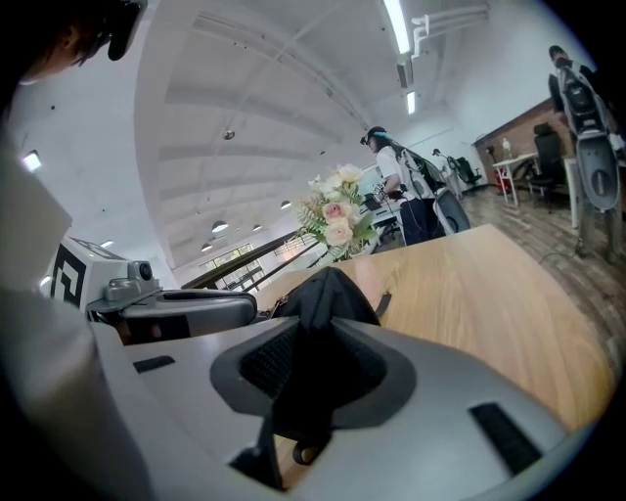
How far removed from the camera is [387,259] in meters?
0.523

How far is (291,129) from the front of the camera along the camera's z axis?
132.50 inches

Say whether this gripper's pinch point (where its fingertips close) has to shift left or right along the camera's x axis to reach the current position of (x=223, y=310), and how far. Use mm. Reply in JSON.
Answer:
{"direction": "left", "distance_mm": 61}

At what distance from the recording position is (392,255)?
0.533 meters

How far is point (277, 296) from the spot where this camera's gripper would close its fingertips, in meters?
0.639

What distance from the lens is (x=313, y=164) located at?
5905mm

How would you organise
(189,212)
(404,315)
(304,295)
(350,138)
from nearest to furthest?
1. (304,295)
2. (404,315)
3. (189,212)
4. (350,138)

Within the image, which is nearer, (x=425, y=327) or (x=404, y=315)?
(x=425, y=327)

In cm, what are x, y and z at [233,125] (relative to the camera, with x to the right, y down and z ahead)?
(-170.3, -251.9, 233.5)

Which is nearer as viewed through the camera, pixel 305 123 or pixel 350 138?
pixel 305 123

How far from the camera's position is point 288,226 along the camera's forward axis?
21.031ft

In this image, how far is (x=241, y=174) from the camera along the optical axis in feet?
13.885

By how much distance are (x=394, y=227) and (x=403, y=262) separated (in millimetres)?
3169

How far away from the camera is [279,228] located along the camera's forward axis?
6.469 meters

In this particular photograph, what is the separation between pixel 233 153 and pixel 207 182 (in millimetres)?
1245

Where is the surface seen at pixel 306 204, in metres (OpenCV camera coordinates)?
(-0.013, -0.066, 0.230)

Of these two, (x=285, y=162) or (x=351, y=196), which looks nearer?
(x=351, y=196)

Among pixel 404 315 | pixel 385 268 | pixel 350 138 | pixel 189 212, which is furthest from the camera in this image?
pixel 350 138

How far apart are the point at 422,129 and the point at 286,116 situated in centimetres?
405.5

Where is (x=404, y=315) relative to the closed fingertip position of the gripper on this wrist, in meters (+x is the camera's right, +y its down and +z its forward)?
(0.185, 0.085, 0.144)

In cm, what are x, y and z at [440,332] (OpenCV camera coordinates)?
(20.1, 13.7, 17.3)

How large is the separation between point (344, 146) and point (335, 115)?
6.227ft

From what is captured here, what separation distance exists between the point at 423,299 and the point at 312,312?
28.6 cm

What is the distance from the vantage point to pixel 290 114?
2750 millimetres

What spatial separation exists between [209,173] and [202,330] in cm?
476.7

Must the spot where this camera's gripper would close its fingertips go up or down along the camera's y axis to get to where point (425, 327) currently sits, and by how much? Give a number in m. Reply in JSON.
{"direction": "down", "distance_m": 0.086}

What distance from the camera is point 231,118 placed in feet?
7.008
